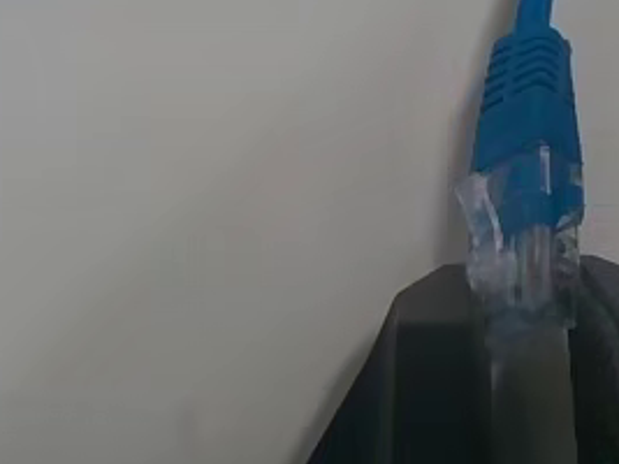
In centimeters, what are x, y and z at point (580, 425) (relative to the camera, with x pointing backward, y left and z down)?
(-7.8, -2.4, 1.7)

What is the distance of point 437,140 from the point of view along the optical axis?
0.122 metres

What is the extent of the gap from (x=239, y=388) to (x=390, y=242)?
0.084 ft

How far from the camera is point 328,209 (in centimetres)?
11.7

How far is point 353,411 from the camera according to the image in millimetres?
73

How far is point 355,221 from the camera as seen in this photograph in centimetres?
11.6

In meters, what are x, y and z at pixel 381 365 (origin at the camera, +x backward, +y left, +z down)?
(-0.075, -0.006, 0.011)

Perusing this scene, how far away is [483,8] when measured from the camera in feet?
0.442

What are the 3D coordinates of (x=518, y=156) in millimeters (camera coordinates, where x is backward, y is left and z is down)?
(-94, -22, -8)

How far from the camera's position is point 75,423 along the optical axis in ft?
0.340

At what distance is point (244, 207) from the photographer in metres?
0.117

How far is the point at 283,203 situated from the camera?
0.384 ft

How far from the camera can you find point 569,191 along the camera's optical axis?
3.61 inches
